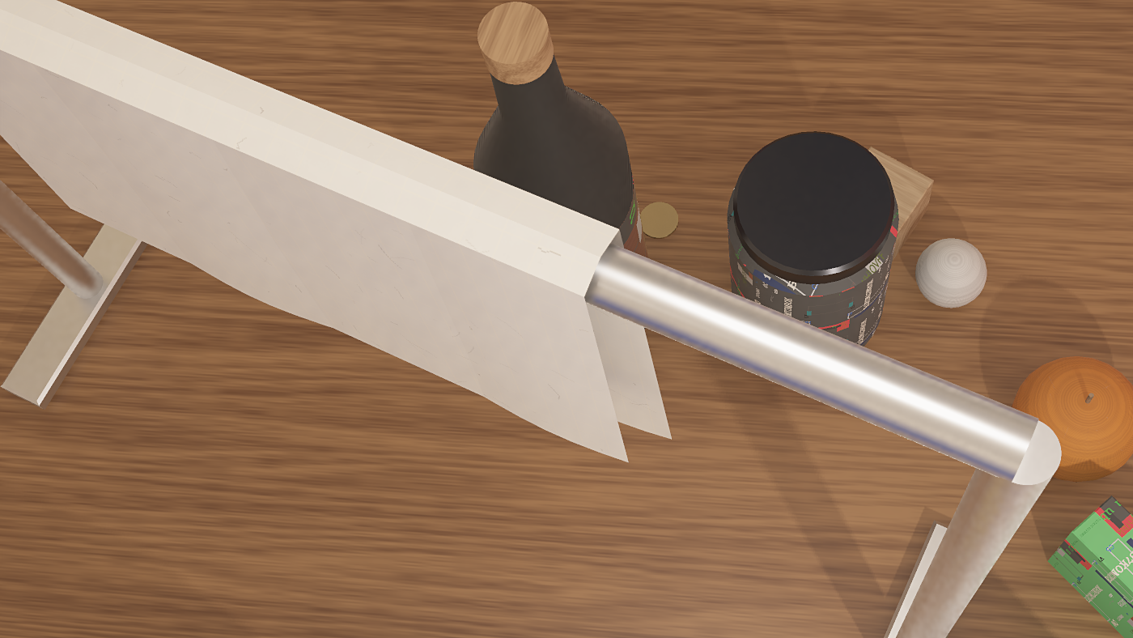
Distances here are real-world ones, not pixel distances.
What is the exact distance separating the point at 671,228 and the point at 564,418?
1.174 feet

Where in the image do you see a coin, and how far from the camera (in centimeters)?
[659, 220], 92.0 centimeters

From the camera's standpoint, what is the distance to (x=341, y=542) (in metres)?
0.87

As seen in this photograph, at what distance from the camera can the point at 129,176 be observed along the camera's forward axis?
0.57 m

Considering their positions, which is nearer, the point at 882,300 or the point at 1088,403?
the point at 1088,403

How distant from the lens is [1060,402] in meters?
0.79

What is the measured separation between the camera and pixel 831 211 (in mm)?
759

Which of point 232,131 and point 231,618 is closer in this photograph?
point 232,131

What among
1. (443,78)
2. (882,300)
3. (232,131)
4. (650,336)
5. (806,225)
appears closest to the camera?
(232,131)

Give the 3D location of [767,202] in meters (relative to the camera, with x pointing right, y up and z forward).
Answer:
(0.102, 0.059, 0.765)

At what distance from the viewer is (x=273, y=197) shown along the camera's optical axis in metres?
0.50

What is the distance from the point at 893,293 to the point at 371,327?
1.289 feet

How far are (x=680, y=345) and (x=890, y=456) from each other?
0.14m

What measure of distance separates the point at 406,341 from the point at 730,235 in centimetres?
24.6

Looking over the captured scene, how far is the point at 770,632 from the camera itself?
2.707ft

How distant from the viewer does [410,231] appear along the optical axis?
465mm

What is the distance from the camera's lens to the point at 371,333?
0.61 m

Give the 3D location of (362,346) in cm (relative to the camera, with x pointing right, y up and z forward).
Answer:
(-12.4, -1.7, 91.7)
